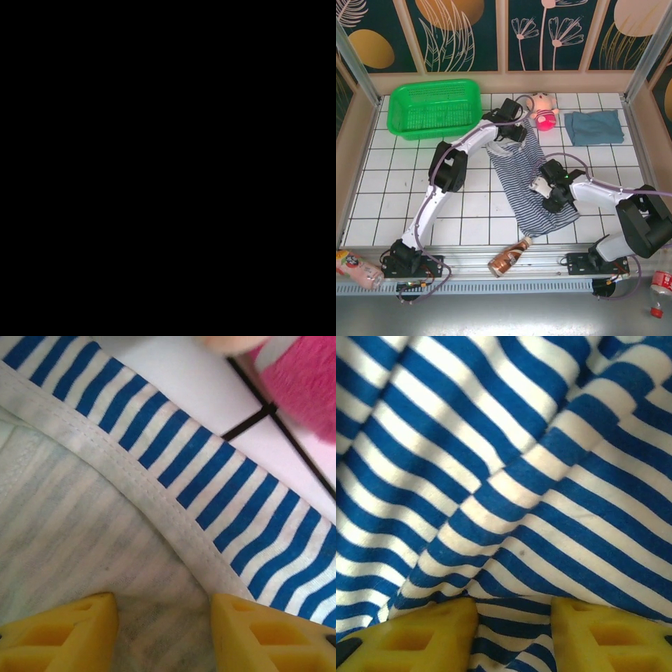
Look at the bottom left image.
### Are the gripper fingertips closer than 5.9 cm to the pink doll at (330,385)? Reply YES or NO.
NO

